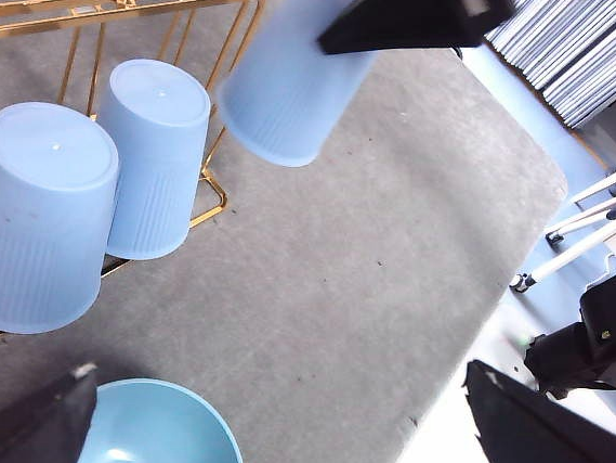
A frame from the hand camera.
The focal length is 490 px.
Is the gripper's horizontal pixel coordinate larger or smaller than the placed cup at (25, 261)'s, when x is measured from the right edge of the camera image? smaller
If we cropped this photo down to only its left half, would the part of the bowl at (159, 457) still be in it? yes
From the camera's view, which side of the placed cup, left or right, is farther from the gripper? left
